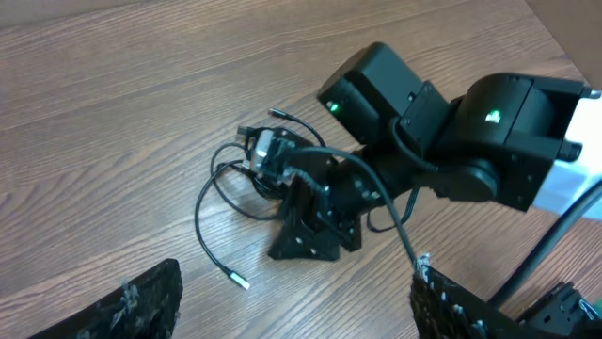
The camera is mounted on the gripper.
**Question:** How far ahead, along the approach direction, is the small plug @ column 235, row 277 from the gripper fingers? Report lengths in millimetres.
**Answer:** About 236mm, forward only.

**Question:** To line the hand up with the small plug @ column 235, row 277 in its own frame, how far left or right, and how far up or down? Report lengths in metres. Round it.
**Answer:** It's 0.09m left and 0.24m down.

